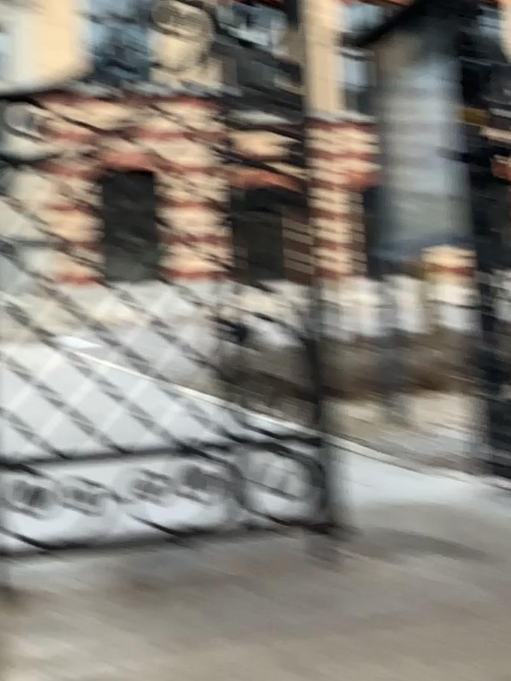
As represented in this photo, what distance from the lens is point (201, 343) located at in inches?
109

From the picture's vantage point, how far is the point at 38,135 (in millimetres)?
2667

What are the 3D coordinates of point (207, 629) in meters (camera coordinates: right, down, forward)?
(-0.09, 0.51, 2.17)

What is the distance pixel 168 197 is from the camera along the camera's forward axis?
8.99 feet

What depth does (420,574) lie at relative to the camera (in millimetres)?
2538

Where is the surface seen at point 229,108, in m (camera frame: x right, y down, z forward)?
(-0.06, -0.54, 2.77)

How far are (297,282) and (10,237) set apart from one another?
68 centimetres

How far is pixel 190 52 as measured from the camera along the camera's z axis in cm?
275

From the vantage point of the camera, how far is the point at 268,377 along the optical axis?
2.80 metres

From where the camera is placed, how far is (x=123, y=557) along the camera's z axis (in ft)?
8.79

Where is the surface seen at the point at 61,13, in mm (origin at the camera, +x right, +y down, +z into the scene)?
(-440, -742, 2656)

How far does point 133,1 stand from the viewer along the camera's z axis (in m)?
2.71

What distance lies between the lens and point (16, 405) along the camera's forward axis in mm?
2637
